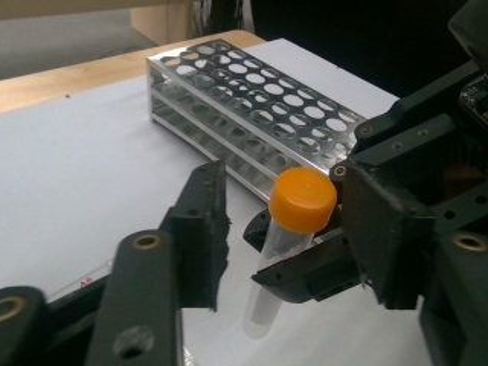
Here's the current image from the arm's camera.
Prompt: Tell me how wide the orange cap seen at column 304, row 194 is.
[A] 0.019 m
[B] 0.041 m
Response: A

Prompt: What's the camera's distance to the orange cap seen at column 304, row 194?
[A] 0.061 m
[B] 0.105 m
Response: B

